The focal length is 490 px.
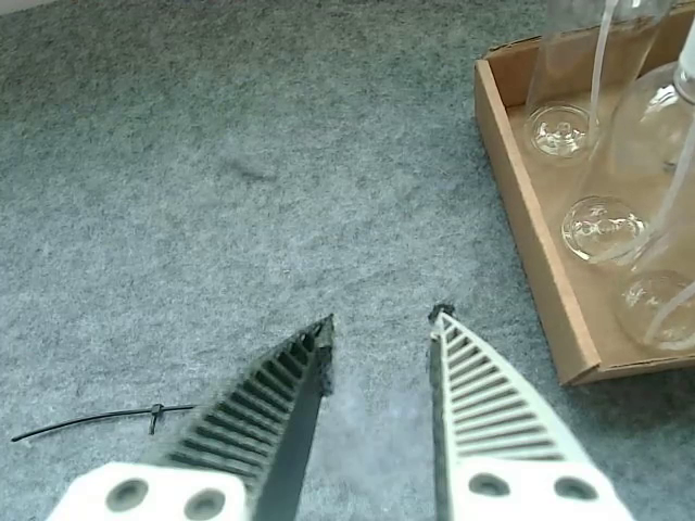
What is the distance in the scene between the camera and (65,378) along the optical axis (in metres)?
0.254

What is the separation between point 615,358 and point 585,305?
0.083ft

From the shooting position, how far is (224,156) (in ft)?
0.953

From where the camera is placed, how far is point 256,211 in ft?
0.892

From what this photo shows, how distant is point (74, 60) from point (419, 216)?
0.274 metres

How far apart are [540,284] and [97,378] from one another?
0.719ft

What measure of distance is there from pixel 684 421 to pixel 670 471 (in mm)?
21

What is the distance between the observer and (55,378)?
255mm

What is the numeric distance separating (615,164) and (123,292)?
0.255 meters

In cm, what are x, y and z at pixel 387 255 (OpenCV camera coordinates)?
(2.0, -0.2, 24.8)

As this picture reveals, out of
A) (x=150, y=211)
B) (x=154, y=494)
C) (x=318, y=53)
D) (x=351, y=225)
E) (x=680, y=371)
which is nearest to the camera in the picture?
(x=154, y=494)

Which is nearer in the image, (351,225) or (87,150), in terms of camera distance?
(351,225)

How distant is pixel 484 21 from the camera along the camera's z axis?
29.5 centimetres

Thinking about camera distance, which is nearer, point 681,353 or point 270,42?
point 681,353

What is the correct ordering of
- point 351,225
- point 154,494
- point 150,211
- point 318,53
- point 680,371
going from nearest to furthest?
point 154,494
point 680,371
point 351,225
point 150,211
point 318,53

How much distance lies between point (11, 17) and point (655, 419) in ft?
1.631

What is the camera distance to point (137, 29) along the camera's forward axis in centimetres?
34.6

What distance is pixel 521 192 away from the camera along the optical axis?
0.206 metres

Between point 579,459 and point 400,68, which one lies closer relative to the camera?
point 579,459

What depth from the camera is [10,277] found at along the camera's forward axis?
0.285m

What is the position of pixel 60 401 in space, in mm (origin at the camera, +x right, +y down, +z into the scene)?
(-146, 72, 250)

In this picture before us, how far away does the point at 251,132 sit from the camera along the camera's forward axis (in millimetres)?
294

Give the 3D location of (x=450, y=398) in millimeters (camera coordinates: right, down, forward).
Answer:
(20, 27, 97)
